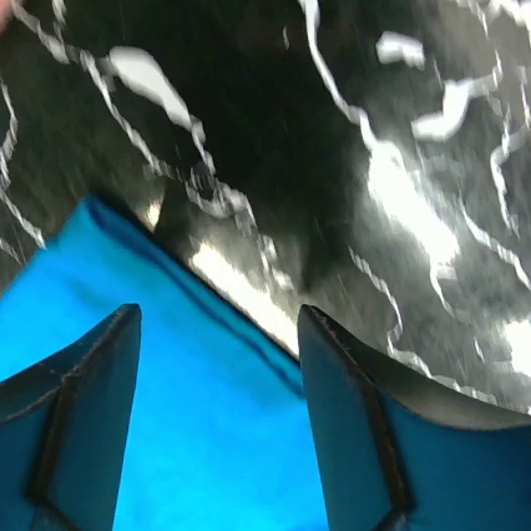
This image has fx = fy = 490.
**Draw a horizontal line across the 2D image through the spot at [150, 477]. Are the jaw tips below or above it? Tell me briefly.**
The jaw tips appear above the spot at [150, 477] in the 2D image.

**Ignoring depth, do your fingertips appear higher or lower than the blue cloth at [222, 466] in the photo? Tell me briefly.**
In the photo, the fingertips appear higher than the blue cloth at [222, 466].

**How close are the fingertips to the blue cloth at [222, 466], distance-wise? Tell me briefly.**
Approximately 8.7cm.

